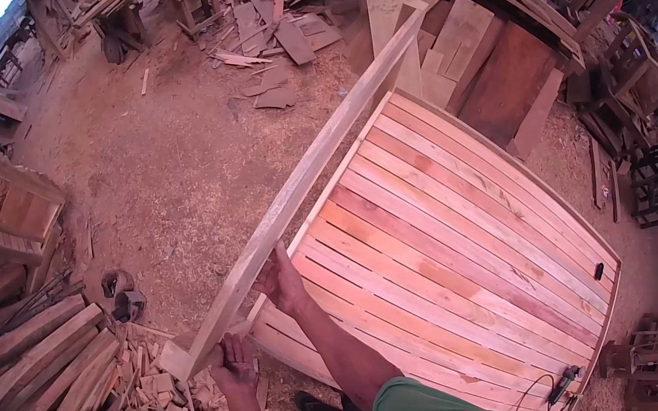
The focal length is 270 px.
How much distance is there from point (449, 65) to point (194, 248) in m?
1.655

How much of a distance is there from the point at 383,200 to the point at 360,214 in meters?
0.108

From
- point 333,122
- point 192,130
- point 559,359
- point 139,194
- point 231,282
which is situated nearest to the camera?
point 231,282

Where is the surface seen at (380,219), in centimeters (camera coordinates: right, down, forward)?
(19.5, 5.3, 101.8)

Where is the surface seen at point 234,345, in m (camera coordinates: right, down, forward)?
(-0.221, 0.319, 0.538)

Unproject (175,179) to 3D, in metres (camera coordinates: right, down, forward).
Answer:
(-0.853, -0.143, 1.326)

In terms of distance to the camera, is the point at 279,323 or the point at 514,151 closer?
the point at 279,323

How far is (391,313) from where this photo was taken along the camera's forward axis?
0.924 meters

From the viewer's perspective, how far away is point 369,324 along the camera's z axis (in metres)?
0.916

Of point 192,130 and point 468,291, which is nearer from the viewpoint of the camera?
point 468,291

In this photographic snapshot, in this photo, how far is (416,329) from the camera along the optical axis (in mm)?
905

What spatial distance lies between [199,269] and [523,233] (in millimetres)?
1555

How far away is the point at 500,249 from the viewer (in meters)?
0.981

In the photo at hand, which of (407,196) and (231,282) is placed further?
(407,196)

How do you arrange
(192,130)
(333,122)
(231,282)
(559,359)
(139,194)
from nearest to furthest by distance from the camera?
(231,282), (333,122), (559,359), (139,194), (192,130)

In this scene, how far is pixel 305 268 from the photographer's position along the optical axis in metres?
0.984

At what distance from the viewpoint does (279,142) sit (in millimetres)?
1412

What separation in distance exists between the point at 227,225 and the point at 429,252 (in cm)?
94.6

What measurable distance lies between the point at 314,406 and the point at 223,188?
118.3cm

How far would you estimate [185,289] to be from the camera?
117.2 centimetres

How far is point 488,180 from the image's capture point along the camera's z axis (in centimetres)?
105.4

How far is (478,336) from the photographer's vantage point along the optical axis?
0.898 meters

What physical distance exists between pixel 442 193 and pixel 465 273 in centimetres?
34.6
